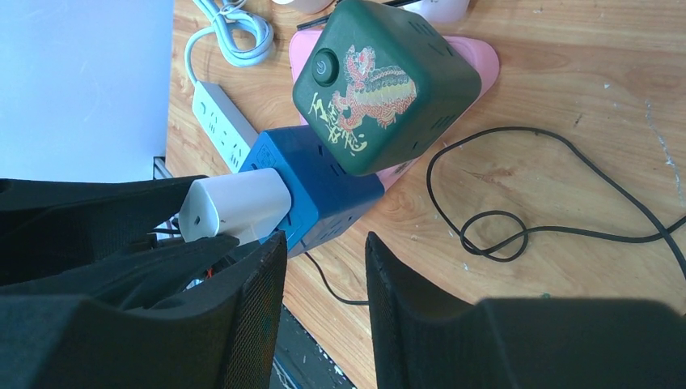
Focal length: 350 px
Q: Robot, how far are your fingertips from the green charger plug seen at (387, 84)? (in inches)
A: 2.6 inches
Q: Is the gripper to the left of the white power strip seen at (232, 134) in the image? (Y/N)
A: N
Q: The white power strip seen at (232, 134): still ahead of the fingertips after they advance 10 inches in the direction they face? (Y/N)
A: N
